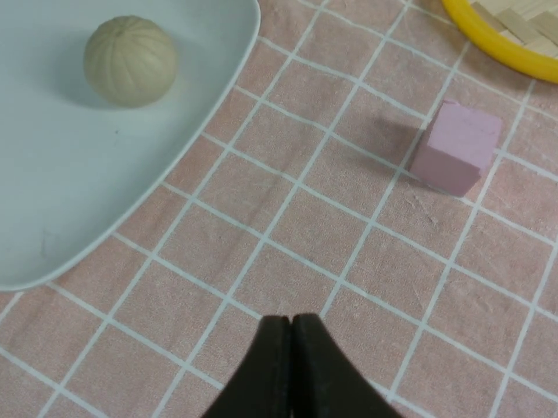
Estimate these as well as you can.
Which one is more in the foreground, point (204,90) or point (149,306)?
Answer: Point (149,306).
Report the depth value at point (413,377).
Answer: Roughly 272 mm.
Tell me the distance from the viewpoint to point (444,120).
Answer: Roughly 293 mm.
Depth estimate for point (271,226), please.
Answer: Roughly 301 mm.
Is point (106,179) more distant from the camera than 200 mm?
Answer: Yep.
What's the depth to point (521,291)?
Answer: Roughly 293 mm.
